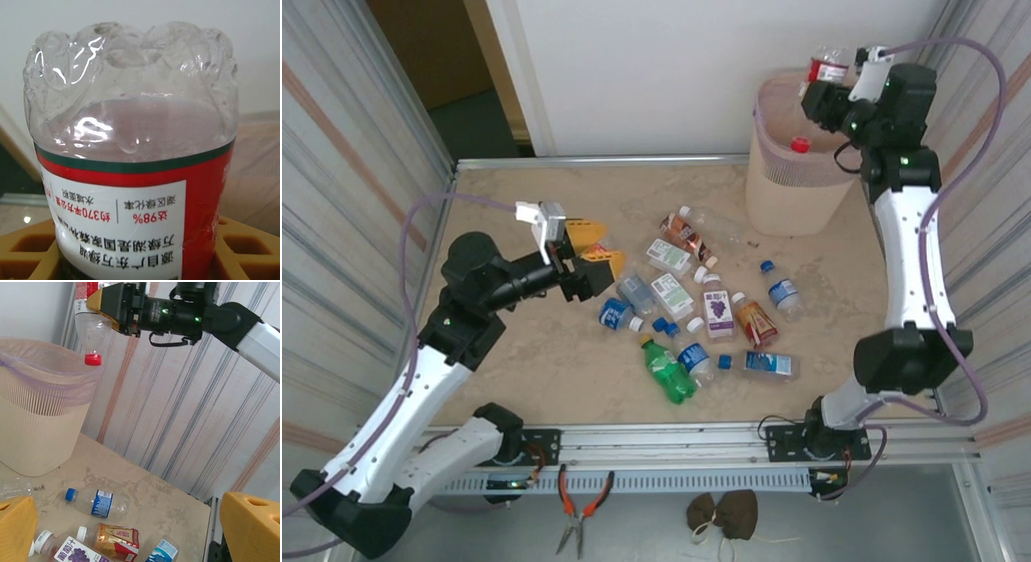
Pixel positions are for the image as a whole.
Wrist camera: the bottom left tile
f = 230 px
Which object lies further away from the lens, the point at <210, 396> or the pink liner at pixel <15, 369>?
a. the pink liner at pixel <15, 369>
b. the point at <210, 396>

b

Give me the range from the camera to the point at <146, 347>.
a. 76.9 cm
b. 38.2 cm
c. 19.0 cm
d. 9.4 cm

a

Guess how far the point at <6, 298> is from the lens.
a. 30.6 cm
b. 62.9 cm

b

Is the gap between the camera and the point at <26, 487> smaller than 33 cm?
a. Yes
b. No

b

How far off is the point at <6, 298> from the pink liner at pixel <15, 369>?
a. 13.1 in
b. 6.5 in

a

